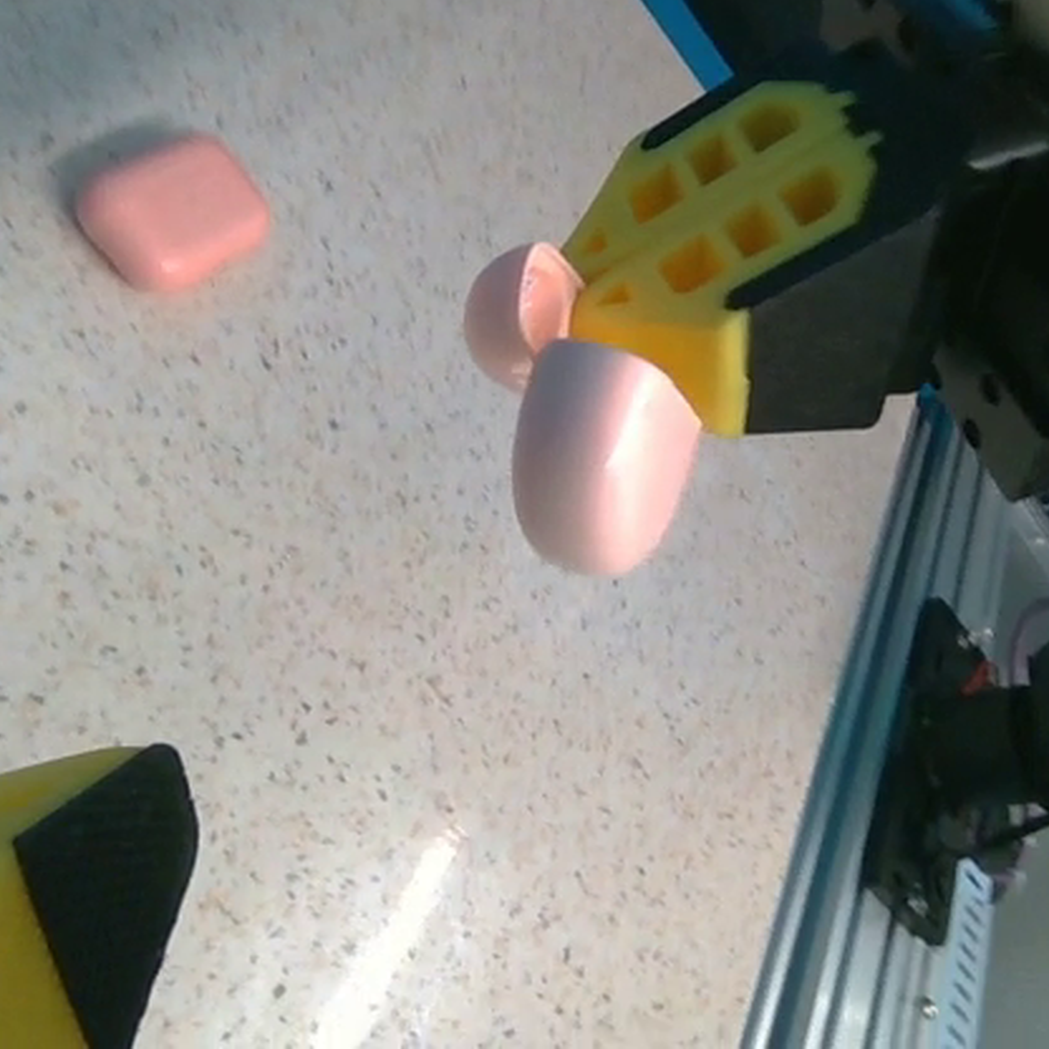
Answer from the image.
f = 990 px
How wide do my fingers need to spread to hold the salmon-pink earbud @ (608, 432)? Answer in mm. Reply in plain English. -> The physical width of the salmon-pink earbud @ (608, 432) comes out to 28 millimeters.
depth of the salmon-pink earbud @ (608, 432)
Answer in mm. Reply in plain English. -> The range from the camera to the salmon-pink earbud @ (608, 432) is 143 millimeters.
